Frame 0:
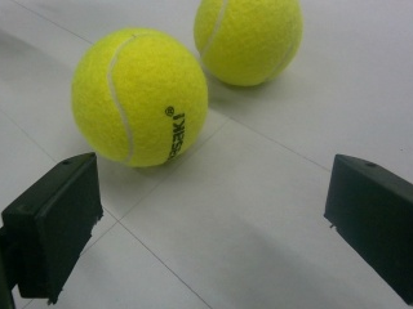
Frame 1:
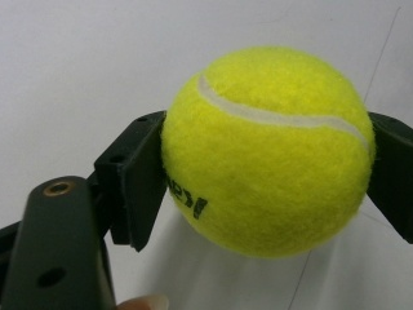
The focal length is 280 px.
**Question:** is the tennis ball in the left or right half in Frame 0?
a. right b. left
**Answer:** b

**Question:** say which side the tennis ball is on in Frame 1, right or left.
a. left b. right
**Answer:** b

